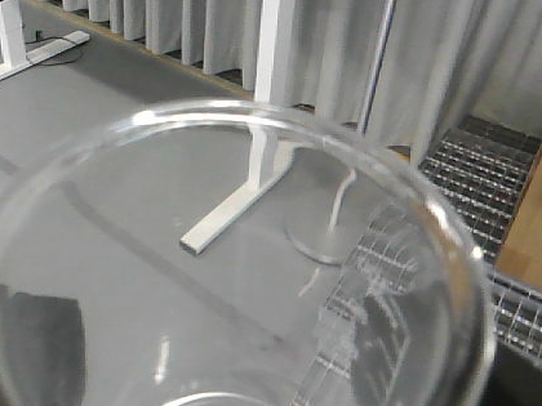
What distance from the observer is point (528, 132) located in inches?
75.10

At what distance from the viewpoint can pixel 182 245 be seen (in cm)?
138.5

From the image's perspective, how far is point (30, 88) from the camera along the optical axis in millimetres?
2127

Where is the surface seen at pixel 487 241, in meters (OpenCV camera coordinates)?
(0.469, 0.083, 1.446)

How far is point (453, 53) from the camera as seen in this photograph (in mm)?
1740

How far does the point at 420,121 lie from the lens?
1894 mm

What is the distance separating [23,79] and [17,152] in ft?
1.454

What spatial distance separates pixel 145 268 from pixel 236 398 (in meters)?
1.208

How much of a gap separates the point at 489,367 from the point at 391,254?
2.9 cm

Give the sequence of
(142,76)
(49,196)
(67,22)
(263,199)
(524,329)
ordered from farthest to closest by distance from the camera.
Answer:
1. (67,22)
2. (142,76)
3. (263,199)
4. (524,329)
5. (49,196)

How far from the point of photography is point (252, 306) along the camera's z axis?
1.254 metres

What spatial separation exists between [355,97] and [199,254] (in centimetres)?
89.7

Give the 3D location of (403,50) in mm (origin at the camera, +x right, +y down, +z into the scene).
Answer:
(378, -439, 1852)

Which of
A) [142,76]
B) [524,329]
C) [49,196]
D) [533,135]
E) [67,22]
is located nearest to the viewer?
[49,196]

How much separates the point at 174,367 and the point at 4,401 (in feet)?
0.169

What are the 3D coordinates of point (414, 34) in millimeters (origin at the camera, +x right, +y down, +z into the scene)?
(401, -475, 1809)

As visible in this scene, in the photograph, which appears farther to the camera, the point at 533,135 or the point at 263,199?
the point at 533,135

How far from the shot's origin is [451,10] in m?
1.692

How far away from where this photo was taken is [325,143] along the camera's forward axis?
0.113 m

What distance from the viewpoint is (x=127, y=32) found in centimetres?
236.8

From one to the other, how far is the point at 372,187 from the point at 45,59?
93.47 inches

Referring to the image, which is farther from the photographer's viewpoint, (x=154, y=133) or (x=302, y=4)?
(x=302, y=4)

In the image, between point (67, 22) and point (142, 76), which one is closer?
point (142, 76)
